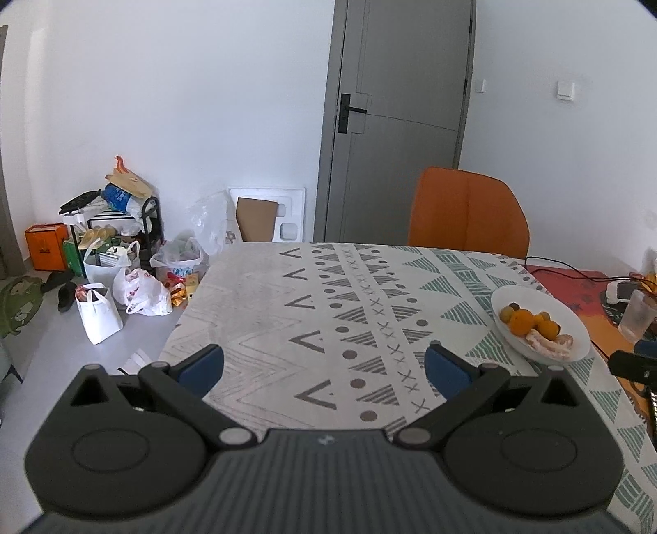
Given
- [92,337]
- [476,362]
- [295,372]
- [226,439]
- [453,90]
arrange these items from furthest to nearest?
[453,90] → [92,337] → [476,362] → [295,372] → [226,439]

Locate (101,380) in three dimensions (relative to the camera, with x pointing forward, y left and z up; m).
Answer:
(0.069, 0.067, -0.032)

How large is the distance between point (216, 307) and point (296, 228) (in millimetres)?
1487

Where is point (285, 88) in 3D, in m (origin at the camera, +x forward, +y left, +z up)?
(1.484, 0.229, 1.047)

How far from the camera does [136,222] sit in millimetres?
1540

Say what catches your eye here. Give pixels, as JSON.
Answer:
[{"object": "clear cup", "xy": [637, 314]}]

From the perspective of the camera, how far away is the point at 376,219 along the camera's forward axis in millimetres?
1923

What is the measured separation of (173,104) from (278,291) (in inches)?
63.65

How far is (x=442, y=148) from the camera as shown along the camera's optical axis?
1730 millimetres

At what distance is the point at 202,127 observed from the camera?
60.36 inches

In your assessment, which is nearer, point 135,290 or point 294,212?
point 135,290

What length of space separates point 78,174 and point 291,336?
2.131m

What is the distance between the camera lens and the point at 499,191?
92.0 cm

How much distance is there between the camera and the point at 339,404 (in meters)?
0.313

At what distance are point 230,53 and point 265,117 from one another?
45.8cm

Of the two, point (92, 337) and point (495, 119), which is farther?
point (495, 119)

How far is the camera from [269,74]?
4.692ft

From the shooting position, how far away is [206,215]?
161.2 cm
